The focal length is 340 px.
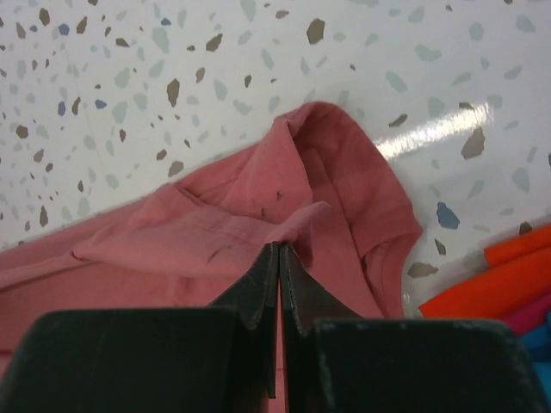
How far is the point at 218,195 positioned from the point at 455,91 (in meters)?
0.201

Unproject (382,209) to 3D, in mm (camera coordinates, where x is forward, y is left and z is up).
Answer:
(249, -74, 2)

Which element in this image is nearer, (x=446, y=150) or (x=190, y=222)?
(x=446, y=150)

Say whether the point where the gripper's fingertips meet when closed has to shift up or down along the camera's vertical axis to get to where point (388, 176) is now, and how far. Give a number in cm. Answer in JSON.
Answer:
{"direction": "up", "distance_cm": 4.3}

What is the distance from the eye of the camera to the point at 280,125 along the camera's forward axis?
0.771 ft

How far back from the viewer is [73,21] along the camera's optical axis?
0.346 meters

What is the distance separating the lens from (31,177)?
0.392 m

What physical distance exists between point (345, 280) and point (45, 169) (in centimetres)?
35.7

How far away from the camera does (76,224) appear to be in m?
0.369

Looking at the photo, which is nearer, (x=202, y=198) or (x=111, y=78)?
(x=202, y=198)

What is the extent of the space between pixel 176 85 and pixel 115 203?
0.137m

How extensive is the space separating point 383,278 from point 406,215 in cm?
5.0

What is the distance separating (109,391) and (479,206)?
25.7 cm

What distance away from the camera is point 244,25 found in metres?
0.282

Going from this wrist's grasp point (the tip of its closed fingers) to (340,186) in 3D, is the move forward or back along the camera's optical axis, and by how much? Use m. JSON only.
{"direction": "forward", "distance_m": 0.110}

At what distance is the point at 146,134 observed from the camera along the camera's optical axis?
12.90 inches

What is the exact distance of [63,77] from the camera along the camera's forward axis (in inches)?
14.12

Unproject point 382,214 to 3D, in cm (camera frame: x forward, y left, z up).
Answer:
(24.9, -7.4, -0.2)

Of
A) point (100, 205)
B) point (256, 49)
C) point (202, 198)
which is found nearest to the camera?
point (256, 49)

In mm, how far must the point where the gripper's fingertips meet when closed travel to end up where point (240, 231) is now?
116

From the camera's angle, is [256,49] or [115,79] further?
[115,79]

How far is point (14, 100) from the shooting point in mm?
389

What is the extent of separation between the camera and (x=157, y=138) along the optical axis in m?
0.323

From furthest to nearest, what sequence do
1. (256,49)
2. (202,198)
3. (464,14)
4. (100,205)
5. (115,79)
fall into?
1. (100,205)
2. (115,79)
3. (202,198)
4. (256,49)
5. (464,14)

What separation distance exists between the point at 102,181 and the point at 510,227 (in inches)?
14.58

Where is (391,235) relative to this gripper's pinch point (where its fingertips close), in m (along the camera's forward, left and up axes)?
(0.097, -0.081, 0.001)

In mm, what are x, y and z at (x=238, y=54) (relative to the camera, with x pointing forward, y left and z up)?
(286, 37, 134)
